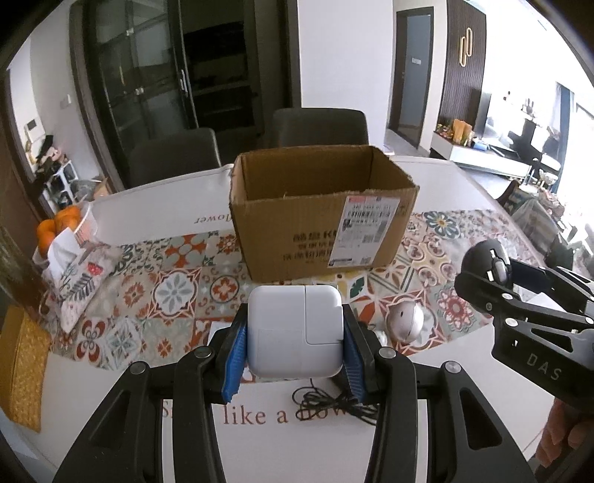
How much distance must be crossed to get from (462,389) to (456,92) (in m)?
3.09

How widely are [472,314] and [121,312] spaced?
2.016 ft

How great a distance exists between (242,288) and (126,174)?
6.065 feet

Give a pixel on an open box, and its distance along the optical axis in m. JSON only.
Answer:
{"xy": [319, 219], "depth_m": 0.269}

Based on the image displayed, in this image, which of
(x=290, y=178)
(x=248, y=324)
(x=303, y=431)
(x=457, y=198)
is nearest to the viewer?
(x=248, y=324)

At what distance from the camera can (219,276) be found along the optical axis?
369mm

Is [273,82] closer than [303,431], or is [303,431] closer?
[303,431]

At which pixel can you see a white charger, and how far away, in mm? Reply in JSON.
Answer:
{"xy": [295, 331], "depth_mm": 95}

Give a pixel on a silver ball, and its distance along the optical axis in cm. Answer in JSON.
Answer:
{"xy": [405, 321], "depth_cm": 26.9}

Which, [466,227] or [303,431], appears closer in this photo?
[303,431]

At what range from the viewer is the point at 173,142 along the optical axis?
629 millimetres

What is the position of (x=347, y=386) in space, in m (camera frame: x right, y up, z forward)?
(0.060, -0.152, 0.223)

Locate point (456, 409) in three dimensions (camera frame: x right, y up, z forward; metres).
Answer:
(0.047, -0.046, 0.042)

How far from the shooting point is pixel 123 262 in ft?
1.31

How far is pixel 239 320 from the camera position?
0.10 m

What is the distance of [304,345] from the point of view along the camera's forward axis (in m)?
0.09

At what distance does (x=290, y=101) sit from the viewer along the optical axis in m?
1.23

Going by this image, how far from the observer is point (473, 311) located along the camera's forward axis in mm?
291

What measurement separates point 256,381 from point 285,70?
1.65m

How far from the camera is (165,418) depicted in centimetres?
20.8

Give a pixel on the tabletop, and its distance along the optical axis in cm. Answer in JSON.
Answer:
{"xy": [438, 175], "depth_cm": 59.5}
